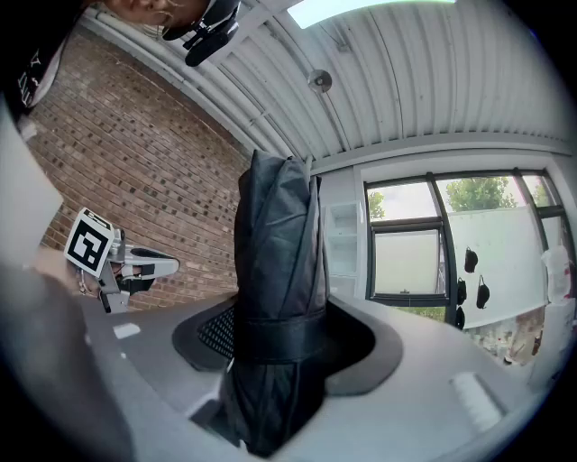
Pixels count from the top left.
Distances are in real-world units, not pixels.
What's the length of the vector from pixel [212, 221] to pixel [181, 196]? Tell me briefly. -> Straight line: 0.34 m.
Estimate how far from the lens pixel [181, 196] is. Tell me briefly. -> Roughly 0.93 m.
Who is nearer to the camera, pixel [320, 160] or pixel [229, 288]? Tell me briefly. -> It looks like pixel [229, 288] is nearer.
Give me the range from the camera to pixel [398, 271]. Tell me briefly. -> Close to 1.19 m.
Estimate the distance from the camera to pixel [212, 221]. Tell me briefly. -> About 1.14 m.
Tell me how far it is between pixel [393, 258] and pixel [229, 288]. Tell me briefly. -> The distance is about 1.77 m.
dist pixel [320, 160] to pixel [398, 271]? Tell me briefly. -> Best guess: 1.76 m.
